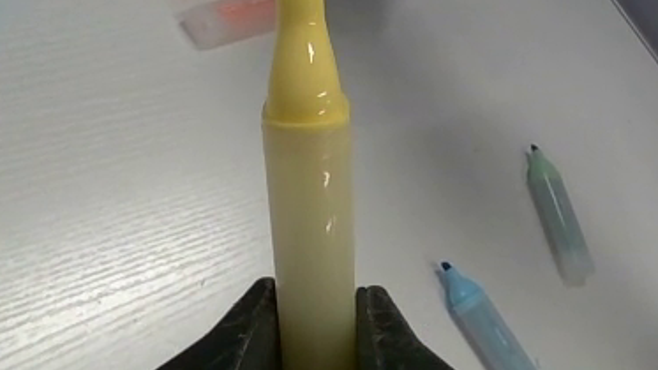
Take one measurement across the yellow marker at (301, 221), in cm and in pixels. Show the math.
Real size ≈ 1.4 cm
Edge pixels: (270, 223), (351, 220)
Apparent size = √((351 − 270)² + (223 − 220)²) = 81 px
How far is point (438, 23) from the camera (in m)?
0.528
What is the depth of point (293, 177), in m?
0.110
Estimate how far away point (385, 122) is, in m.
0.450
